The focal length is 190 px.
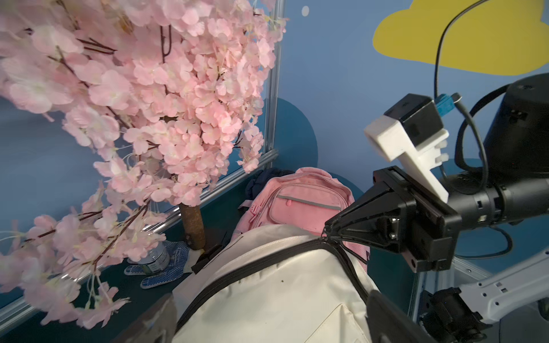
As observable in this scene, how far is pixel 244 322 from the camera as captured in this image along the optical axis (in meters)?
0.186

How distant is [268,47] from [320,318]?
36.2cm

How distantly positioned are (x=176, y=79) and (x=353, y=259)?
30.8 centimetres

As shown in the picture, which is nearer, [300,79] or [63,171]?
[63,171]

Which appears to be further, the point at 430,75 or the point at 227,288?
the point at 430,75

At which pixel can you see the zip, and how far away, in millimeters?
(252, 265), 216 millimeters

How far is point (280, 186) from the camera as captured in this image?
671 millimetres

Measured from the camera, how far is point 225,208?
0.712 m

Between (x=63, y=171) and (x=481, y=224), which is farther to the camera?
(x=63, y=171)

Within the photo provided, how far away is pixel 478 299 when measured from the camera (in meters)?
0.383

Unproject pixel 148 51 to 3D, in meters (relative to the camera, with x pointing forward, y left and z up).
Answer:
(0.213, 0.137, 0.135)

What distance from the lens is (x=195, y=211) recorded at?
1.675 feet

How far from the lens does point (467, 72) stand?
0.469m

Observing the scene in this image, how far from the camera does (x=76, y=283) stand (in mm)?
211

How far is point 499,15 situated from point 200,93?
0.626 meters

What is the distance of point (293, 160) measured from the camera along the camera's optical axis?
86.9 cm

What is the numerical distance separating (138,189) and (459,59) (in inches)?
28.49

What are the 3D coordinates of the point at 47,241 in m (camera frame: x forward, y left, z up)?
(0.215, 0.252, -0.063)
